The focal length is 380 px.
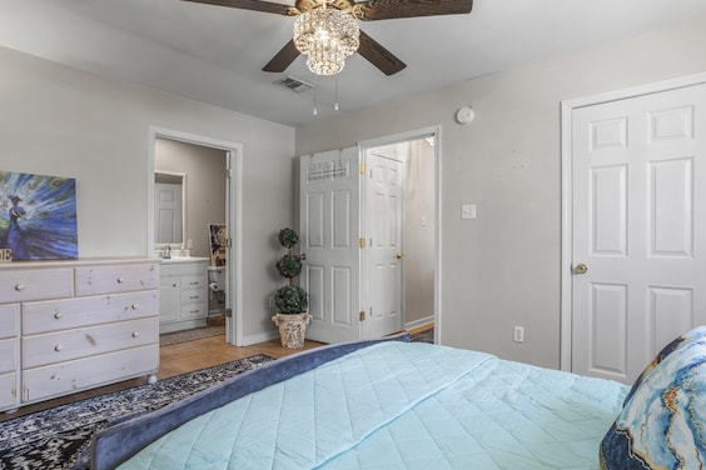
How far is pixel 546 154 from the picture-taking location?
9.29 ft

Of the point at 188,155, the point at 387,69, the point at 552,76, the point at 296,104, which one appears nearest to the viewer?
the point at 387,69

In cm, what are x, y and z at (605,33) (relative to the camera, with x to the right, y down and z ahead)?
(166, -133, 246)

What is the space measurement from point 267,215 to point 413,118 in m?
1.99

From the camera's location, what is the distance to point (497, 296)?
3.06 metres

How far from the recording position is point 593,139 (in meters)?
2.66

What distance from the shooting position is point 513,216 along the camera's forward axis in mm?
2988

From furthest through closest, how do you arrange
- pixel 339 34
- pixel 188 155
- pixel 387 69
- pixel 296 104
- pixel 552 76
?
pixel 188 155 > pixel 296 104 > pixel 552 76 > pixel 387 69 > pixel 339 34

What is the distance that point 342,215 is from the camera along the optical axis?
162 inches

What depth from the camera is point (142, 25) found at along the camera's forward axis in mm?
2450

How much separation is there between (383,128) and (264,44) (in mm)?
1529

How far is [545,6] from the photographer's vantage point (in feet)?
7.18

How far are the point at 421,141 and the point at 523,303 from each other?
2.82 m

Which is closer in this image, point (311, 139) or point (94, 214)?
point (94, 214)

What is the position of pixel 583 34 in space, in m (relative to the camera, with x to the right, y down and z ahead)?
(1.53, -1.33, 2.48)

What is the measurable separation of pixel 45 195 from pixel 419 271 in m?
3.95

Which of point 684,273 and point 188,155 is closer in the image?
point 684,273

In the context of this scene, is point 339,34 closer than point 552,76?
Yes

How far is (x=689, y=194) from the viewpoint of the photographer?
7.58 feet

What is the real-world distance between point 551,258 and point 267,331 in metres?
3.10

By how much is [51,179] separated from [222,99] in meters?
1.58

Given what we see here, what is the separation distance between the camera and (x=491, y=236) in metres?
3.10

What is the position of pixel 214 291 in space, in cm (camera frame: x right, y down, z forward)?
(-194, 81, 538)
